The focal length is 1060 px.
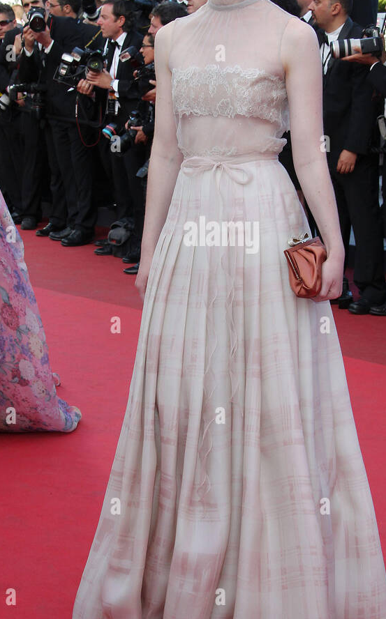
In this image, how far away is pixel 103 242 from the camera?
341 inches

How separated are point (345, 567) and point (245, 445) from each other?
472 millimetres

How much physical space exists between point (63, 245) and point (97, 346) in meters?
3.25

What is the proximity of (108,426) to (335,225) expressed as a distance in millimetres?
2186

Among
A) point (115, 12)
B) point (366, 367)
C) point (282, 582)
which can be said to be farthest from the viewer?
point (115, 12)

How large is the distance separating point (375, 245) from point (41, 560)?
377 centimetres

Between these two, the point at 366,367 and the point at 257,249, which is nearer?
the point at 257,249

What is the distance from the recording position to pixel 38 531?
11.5 ft

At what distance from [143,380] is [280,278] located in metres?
0.43

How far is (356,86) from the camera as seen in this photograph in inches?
252

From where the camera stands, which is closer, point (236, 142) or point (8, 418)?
point (236, 142)

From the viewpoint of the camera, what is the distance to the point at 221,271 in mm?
2618

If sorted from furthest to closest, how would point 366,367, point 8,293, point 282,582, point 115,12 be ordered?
1. point 115,12
2. point 366,367
3. point 8,293
4. point 282,582

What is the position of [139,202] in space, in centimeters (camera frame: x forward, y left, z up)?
(808, 40, 82)

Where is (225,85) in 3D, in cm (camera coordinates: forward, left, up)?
(254, -8, 54)

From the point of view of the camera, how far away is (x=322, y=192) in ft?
8.44

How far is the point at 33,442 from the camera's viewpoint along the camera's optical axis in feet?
14.3

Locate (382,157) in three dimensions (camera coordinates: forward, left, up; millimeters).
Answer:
(6471, -1167, 937)

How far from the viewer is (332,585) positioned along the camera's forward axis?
2.71 metres

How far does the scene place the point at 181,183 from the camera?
2694 millimetres

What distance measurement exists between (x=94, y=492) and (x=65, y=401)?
37.5 inches

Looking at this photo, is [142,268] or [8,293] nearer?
[142,268]

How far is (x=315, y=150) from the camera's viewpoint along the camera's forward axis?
2562mm
